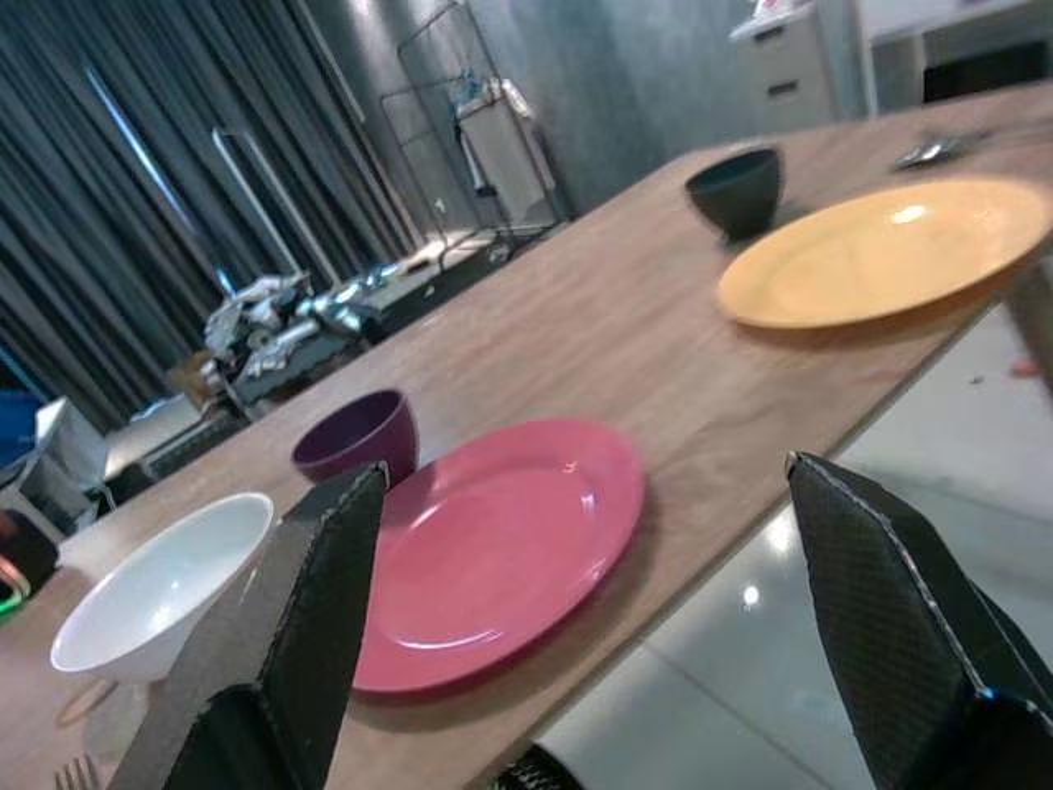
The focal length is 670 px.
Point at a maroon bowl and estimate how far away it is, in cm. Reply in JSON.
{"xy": [359, 443], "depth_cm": 44.8}
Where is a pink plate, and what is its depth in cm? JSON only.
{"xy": [505, 530], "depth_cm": 39.3}
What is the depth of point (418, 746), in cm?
28.9
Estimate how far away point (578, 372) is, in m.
0.559
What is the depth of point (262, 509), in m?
0.461
